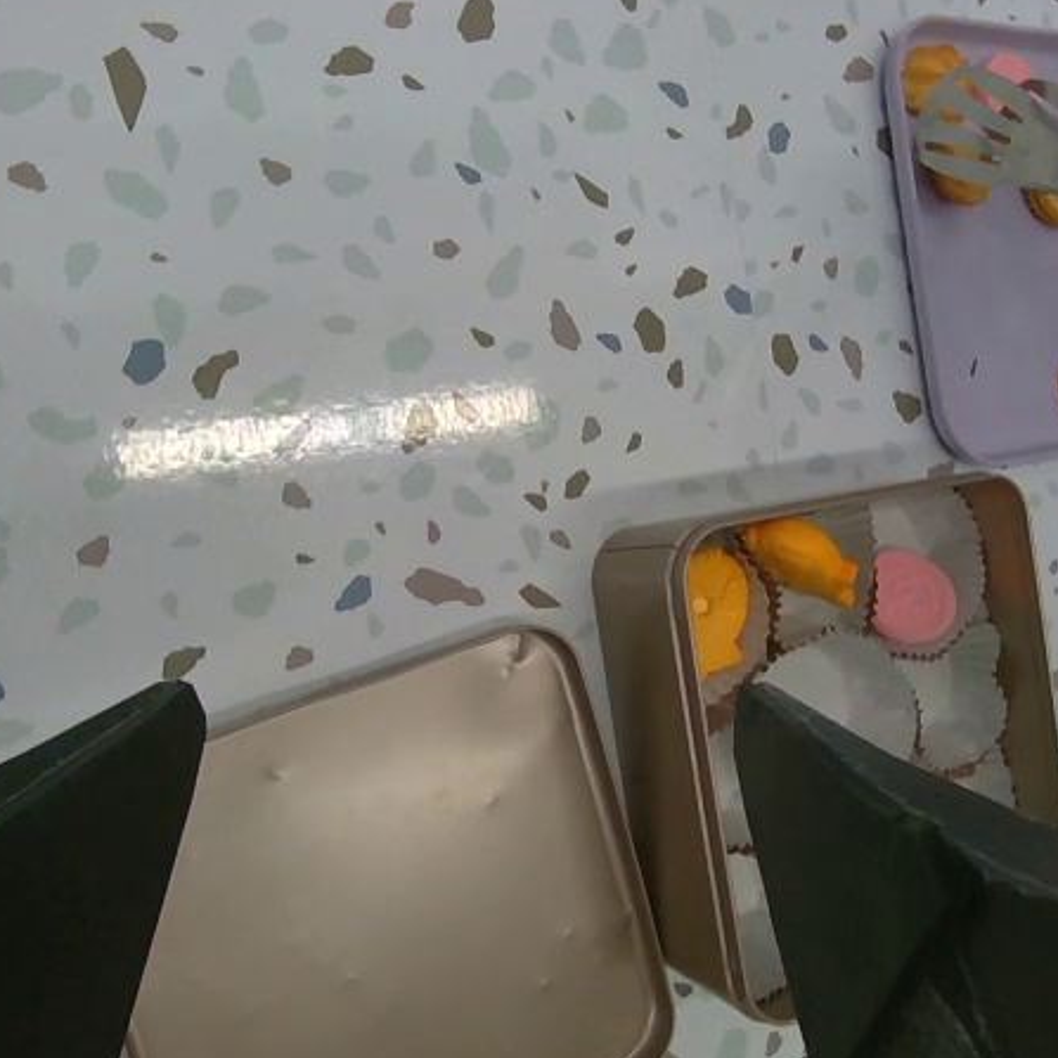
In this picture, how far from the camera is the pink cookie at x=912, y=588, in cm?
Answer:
It's 40.9cm away.
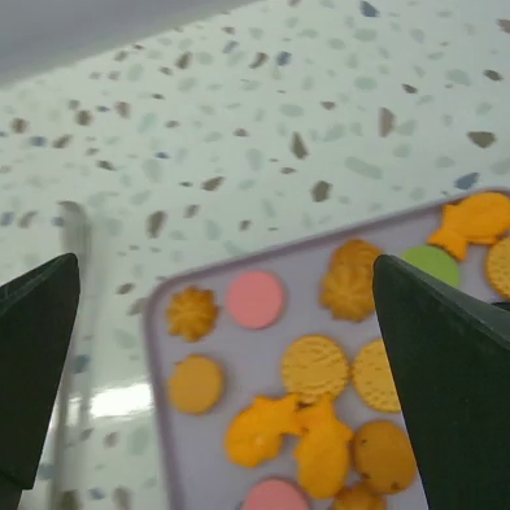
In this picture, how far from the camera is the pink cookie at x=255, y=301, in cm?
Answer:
It's 38.4cm away.
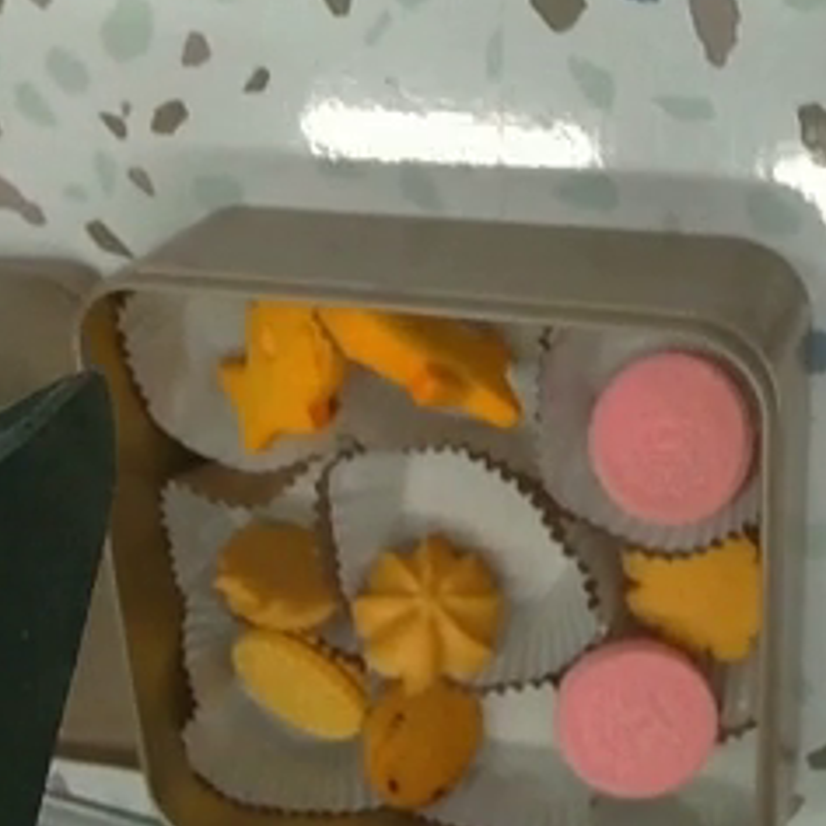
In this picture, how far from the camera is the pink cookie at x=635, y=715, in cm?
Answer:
It's 37.2cm away.
